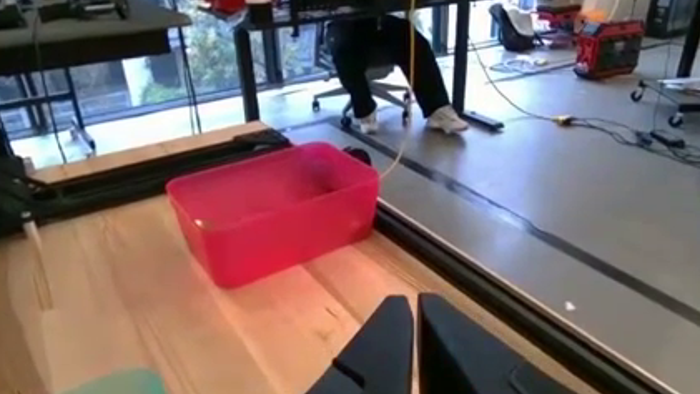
Please report the distance between the lens and pixel (436, 225). -> About 2256 millimeters.
Is pixel (596, 271) more in the foreground than pixel (152, 384)? Return a boolean. -> false
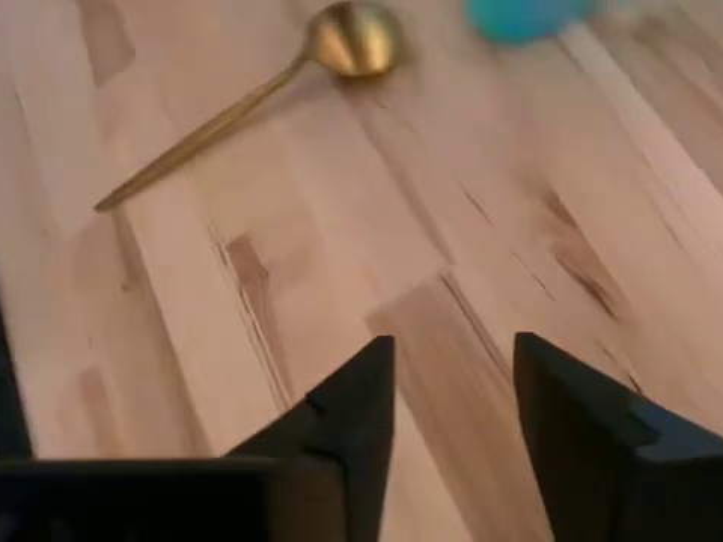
Please report the distance between the lens and pixel (511, 499). -> About 165 millimeters.
Is pixel (550, 211) more in the foreground than pixel (41, 378)? Return a boolean. -> true
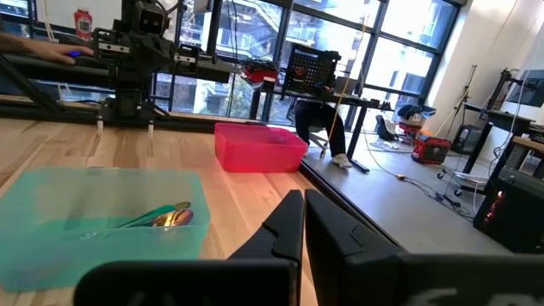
Please report the distance between the lens and pixel (436, 185). -> About 3285 millimeters.
Is pixel (423, 116) more in the foreground than pixel (534, 224)? Return a boolean. -> false
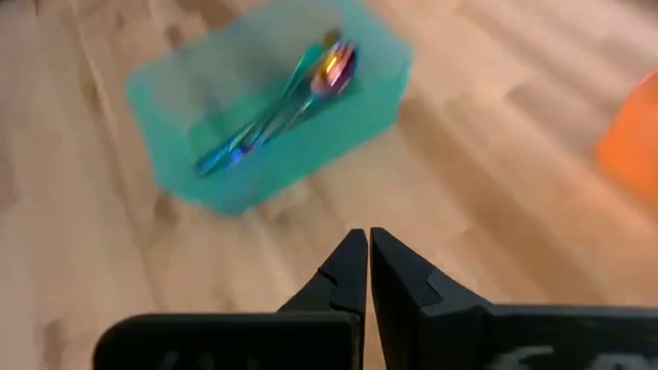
Please report the distance between the lens and pixel (491, 208). -> About 238 millimeters.
Is pixel (618, 59) more in the foreground than pixel (90, 15)? Return a boolean. -> true
